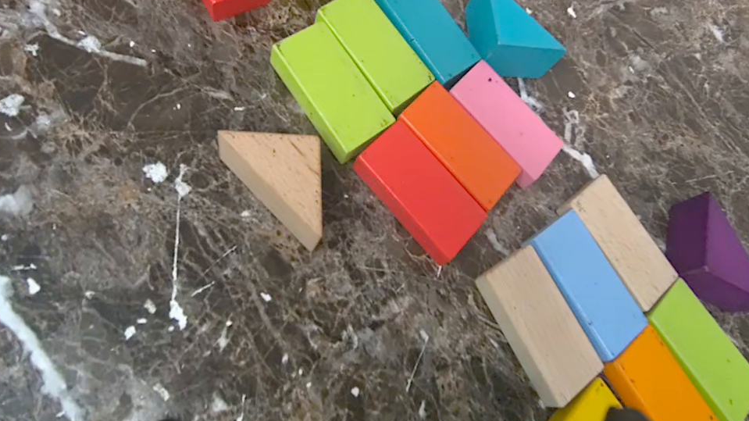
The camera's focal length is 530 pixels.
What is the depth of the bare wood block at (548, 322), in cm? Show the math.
Real span ≈ 3.2 cm
Edge pixels: (511, 345), (571, 310)
Apparent span = √((571 - 511)² + (345 - 310)²) = 69 px
Distance from the camera = focal length · real span / apparent span = 530 · 3.2 / 69 = 24.6 cm
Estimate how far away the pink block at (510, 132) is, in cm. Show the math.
Real span ≈ 6.0 cm
Edge pixels: (460, 79), (545, 169)
Apparent span = √((545 - 460)² + (169 - 79)²) = 124 px
Distance from the camera = focal length · real span / apparent span = 530 · 6.0 / 124 = 25.6 cm
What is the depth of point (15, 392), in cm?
18.3
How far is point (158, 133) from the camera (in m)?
0.230
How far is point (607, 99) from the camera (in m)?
0.312
